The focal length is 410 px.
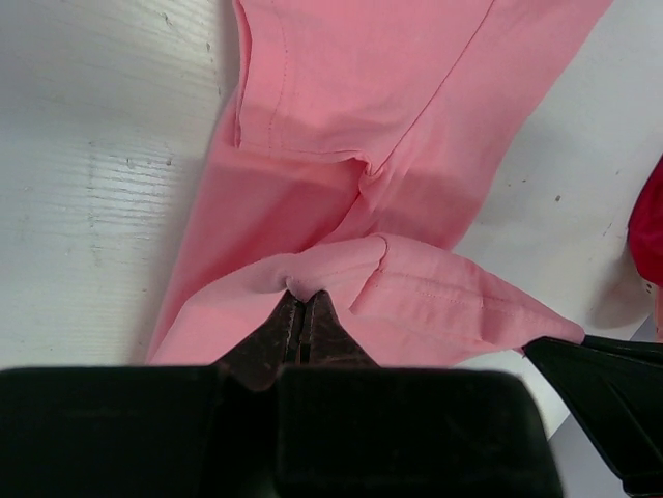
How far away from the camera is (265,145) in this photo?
0.197m

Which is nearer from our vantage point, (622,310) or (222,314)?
(222,314)

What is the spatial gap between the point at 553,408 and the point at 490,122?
1.826 ft

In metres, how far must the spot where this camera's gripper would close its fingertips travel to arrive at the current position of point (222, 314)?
0.061

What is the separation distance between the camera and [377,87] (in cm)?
20.7

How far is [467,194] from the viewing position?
0.915 feet

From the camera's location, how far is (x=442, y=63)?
0.219 m

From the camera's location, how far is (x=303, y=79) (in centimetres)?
18.7

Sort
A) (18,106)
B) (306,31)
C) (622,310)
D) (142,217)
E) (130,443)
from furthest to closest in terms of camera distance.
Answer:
1. (622,310)
2. (142,217)
3. (306,31)
4. (18,106)
5. (130,443)

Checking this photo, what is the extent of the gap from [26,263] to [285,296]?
13.7 centimetres

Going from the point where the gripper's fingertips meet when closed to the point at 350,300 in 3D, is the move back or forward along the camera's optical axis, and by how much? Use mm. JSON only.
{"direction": "forward", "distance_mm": 31}

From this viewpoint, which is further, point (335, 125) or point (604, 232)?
point (604, 232)

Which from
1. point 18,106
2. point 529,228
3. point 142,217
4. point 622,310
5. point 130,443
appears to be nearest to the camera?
point 130,443

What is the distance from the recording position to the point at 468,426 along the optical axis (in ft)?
0.104

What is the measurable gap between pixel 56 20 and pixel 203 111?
6.1 centimetres

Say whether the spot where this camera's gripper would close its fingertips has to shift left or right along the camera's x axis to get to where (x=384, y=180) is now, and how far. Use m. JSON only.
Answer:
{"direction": "right", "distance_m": 0.041}

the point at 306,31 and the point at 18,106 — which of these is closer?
the point at 18,106

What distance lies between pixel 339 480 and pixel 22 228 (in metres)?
0.204

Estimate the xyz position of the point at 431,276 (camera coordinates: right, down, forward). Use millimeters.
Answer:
(53, 11, 198)

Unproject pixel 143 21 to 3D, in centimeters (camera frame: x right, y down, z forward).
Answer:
(-7.2, -9.2, 16.0)

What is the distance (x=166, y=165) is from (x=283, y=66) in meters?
0.071

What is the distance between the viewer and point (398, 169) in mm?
239

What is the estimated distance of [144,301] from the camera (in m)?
0.224

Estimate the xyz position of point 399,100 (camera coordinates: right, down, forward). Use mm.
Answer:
(40, -81, 216)

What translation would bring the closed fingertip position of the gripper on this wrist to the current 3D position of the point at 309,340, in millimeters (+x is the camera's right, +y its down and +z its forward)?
(2, 4, -54)

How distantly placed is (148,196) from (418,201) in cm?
16.0

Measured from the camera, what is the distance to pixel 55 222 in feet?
0.603
